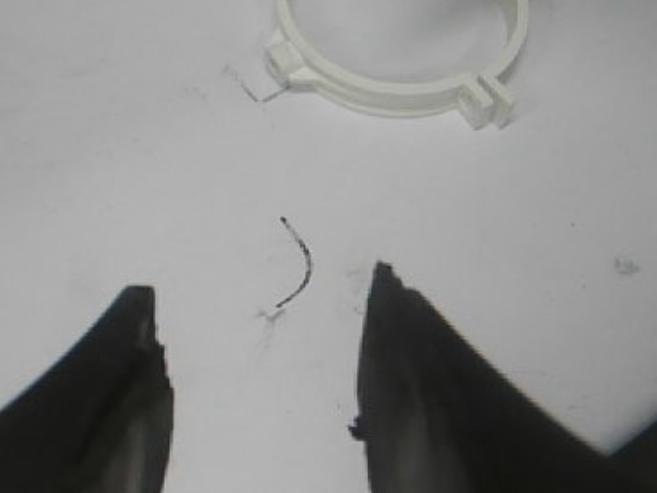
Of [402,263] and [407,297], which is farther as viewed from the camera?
[402,263]

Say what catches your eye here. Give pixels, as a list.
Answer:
- thin wire scrap [309, 263]

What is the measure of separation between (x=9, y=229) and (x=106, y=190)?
0.145ft

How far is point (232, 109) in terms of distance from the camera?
0.407 m

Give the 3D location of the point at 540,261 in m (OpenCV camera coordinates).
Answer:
(0.090, 0.006, 0.386)

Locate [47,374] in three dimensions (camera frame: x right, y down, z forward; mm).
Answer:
(-30, 13, 94)

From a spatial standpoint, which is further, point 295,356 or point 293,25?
point 293,25

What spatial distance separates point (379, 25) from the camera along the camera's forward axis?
0.433 meters

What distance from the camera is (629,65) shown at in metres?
0.431

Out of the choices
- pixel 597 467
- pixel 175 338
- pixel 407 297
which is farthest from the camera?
pixel 175 338

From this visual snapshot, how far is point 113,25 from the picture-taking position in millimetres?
423

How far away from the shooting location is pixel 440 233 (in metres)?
0.388

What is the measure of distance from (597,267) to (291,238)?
13.1cm

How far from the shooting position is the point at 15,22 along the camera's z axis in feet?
1.376

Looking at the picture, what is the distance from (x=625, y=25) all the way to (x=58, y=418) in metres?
0.417

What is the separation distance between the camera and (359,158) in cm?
40.1

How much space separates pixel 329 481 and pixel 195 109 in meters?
0.175

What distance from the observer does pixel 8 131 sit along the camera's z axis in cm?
39.5
